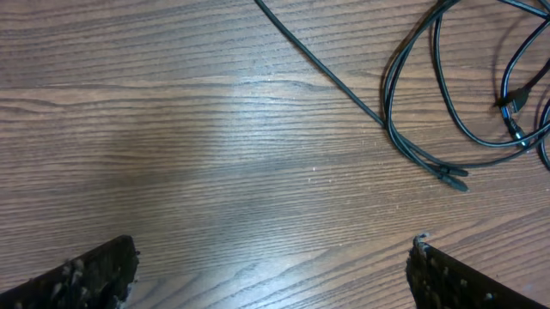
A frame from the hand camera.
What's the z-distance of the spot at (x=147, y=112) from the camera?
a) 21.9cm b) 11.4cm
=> a
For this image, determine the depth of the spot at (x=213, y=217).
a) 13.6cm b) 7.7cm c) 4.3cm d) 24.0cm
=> d
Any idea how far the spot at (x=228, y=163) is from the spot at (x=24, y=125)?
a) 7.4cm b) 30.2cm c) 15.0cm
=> c
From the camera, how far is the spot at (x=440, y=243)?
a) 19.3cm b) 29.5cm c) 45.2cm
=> b
